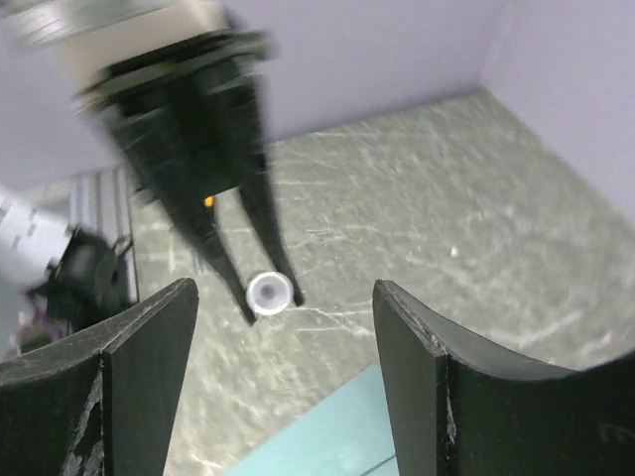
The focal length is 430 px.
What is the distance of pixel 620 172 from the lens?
0.649m

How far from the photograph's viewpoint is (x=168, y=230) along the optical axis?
2.125 ft

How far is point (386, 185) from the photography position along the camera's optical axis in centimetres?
70.0

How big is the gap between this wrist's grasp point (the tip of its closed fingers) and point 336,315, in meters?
0.416

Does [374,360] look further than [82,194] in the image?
No

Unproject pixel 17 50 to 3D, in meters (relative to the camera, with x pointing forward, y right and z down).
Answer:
(0.544, -0.394, -0.247)

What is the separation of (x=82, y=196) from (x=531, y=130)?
2.573 feet

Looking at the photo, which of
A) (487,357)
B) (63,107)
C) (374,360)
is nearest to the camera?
(487,357)

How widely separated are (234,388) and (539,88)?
2.285ft

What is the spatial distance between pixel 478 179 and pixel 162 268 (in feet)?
1.678

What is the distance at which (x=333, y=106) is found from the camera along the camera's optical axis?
0.793m

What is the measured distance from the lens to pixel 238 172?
7.42 inches

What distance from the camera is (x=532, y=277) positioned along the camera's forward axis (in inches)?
23.21

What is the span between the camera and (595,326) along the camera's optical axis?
0.543 meters

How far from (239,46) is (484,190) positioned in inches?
23.57

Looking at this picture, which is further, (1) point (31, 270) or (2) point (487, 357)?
(1) point (31, 270)

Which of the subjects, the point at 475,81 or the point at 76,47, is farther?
the point at 475,81

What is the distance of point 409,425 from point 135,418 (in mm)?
62

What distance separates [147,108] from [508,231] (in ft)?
1.936

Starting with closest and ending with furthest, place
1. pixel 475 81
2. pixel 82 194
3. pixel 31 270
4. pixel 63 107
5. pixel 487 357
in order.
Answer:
pixel 487 357, pixel 31 270, pixel 63 107, pixel 82 194, pixel 475 81

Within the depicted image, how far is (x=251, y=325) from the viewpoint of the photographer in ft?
1.794

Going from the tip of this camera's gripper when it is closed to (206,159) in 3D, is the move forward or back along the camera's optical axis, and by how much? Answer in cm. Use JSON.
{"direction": "forward", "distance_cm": 3.5}

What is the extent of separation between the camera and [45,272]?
413 mm

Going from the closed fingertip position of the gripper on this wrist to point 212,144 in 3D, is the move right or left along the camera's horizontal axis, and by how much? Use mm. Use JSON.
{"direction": "left", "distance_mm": 33}

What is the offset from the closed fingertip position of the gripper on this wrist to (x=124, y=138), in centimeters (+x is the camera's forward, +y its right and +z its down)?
(1.0, -6.2, -5.6)

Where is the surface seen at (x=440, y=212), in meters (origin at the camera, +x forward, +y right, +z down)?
(0.663, 0.186, -0.039)

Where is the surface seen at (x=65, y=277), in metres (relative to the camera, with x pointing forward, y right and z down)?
(0.421, -0.252, 0.039)
